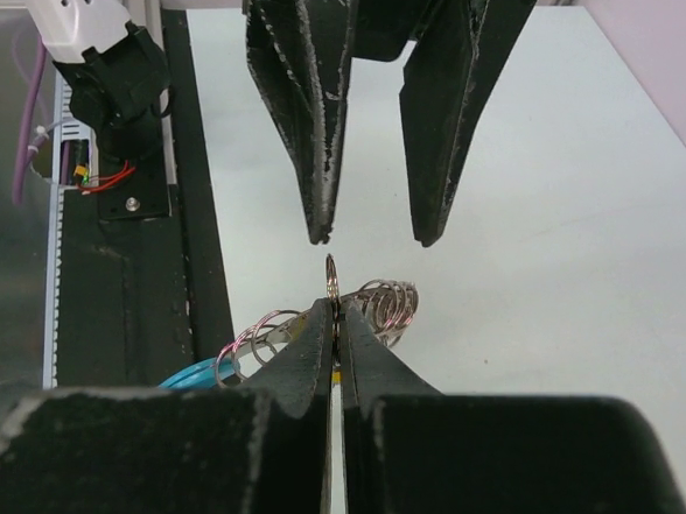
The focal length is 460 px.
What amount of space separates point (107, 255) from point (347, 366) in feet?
1.464

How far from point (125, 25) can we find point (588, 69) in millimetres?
684

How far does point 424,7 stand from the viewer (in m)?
0.162

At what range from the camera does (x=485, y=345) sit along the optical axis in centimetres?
48.2

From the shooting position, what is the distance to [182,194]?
1.696ft

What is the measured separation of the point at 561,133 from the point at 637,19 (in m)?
0.271

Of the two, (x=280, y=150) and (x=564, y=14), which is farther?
(x=564, y=14)

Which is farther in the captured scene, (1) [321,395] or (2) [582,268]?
(2) [582,268]

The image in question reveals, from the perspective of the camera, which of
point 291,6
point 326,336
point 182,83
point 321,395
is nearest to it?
point 321,395

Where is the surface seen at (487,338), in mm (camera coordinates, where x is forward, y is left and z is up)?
(485, -153, -87)

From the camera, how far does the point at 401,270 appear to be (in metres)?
0.508

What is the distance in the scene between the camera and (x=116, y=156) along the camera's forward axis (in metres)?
0.501

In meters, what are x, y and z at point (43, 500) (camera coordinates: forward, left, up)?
(0.030, 0.020, -0.016)

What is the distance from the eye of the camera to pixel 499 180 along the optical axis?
59.3 cm

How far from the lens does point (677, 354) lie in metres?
0.511

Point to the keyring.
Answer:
(331, 273)

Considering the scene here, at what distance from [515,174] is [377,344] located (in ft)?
1.837

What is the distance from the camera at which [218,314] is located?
458 mm
